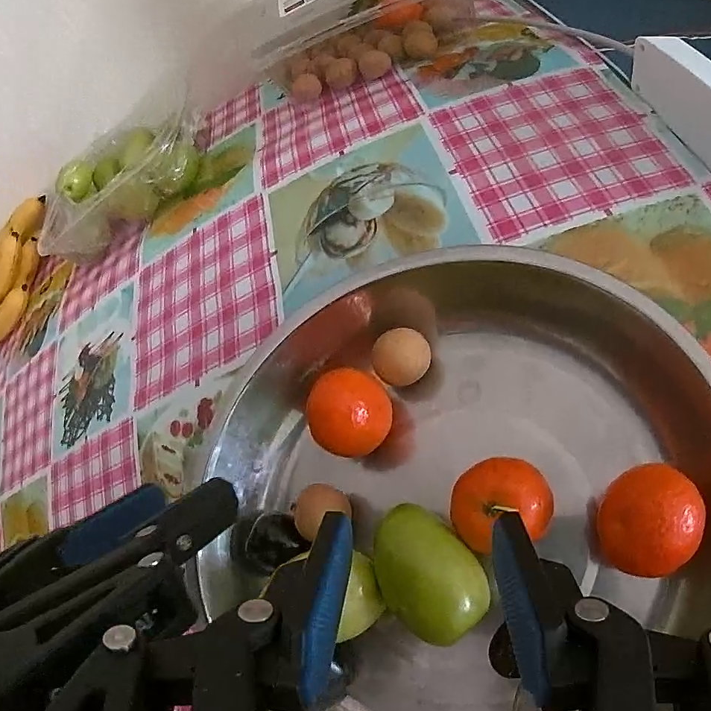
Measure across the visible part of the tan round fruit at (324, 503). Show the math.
Real size ≈ 2.4 cm
Edge pixels: (294, 524), (342, 492)
Size in pixels = √((342 − 294)² + (524 − 492)²) = 58 px
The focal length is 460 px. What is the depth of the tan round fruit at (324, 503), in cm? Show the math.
Distance from the camera = focal length × real size ÷ size in pixels = 460 × 2.4 ÷ 58 = 19.0 cm
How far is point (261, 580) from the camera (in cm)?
19.2
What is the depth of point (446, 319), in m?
0.201
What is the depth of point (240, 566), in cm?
19.1
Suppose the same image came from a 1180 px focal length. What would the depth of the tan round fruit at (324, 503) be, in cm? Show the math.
Distance from the camera = focal length × real size ÷ size in pixels = 1180 × 2.4 ÷ 58 = 48.8 cm
